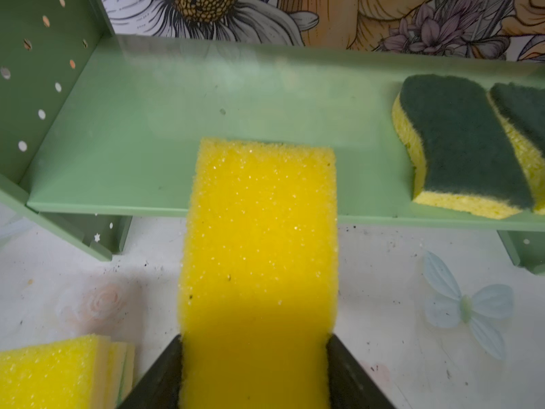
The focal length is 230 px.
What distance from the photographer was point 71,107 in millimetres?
182

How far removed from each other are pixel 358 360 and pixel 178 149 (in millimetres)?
254

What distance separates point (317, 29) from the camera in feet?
1.161

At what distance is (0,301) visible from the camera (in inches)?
8.39

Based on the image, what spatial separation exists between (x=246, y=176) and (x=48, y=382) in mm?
171

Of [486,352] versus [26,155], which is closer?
[26,155]

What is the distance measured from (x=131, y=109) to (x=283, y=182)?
162 mm

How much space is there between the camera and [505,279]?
0.298m

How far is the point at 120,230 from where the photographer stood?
0.842 ft

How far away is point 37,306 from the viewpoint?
21.5 centimetres

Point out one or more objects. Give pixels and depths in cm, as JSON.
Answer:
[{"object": "plain yellow sponge", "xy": [259, 230], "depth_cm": 9.8}]

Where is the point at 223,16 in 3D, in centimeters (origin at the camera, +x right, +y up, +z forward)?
(-7.3, 25.3, 34.0)

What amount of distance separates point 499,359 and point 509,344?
0.88 inches

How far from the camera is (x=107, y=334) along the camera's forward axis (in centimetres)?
21.3

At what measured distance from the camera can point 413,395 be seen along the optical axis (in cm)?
22.6

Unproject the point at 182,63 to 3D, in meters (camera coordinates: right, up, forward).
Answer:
(-0.090, 0.128, 0.224)

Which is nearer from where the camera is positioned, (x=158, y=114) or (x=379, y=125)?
(x=158, y=114)

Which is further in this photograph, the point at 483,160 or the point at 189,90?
the point at 189,90
